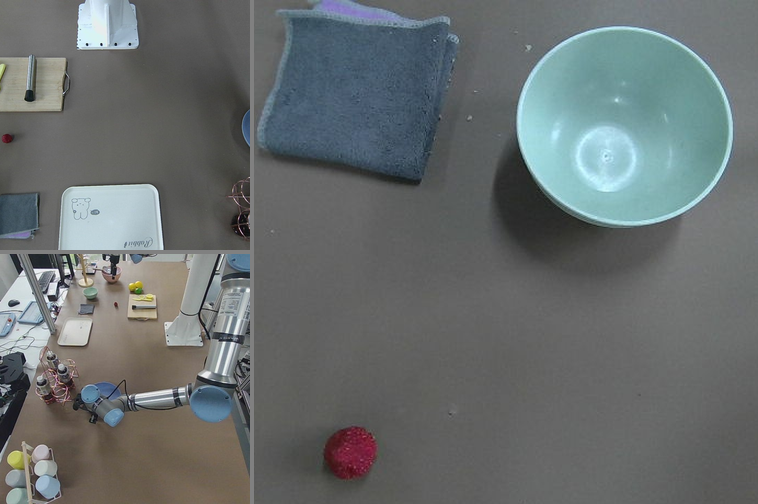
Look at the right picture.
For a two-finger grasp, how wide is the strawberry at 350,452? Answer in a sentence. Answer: A gripper closing on the strawberry at 350,452 needs an opening of about 0.033 m.
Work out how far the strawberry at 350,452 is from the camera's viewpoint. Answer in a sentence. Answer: In camera coordinates, the strawberry at 350,452 has a depth of 0.308 m.
